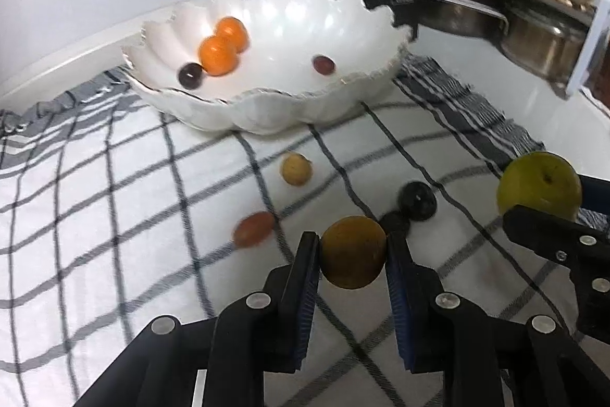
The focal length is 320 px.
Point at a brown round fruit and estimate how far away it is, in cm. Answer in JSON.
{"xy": [354, 241], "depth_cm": 10.9}
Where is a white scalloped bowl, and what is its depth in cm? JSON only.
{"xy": [221, 102], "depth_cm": 19.7}
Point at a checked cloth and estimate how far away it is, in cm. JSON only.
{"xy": [90, 222], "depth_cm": 18.2}
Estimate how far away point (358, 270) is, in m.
0.107
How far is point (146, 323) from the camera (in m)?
0.142
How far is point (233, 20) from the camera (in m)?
0.337
